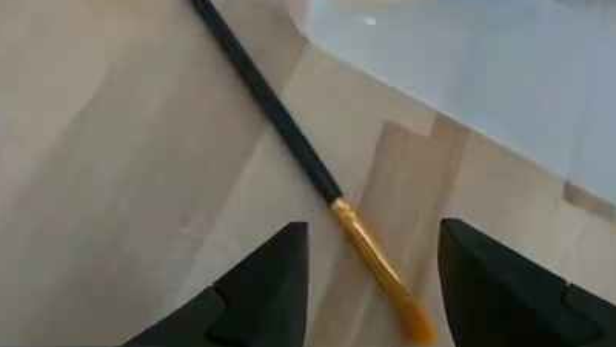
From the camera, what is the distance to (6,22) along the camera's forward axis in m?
0.145

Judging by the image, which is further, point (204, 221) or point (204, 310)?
point (204, 221)

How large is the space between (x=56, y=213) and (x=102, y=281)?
0.021 meters

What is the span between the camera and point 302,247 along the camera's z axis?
9.2 centimetres

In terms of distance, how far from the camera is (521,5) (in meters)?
0.172

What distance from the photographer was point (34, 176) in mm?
132

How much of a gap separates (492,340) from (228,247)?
74 millimetres

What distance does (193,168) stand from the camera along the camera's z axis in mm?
138

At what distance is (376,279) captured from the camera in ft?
0.439

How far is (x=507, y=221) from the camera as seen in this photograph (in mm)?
146

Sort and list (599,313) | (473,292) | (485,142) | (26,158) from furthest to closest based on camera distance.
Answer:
(485,142) > (26,158) > (473,292) > (599,313)

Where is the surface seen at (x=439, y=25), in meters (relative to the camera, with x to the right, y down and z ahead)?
(0.044, -0.049, 0.165)

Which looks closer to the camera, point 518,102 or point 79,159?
point 79,159

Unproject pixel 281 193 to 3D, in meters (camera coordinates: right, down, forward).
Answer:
(-0.007, 0.005, 0.139)

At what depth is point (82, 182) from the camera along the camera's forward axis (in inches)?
5.23

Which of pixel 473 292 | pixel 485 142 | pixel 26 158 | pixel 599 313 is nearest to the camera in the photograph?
pixel 599 313

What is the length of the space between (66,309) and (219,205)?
43mm

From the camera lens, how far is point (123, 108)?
0.141m

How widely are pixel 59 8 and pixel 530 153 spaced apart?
0.486 ft

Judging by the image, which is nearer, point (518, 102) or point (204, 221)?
point (204, 221)

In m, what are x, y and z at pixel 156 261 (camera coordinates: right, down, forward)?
(-0.038, 0.022, 0.129)

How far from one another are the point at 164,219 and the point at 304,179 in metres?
0.039

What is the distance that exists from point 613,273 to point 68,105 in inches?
6.43
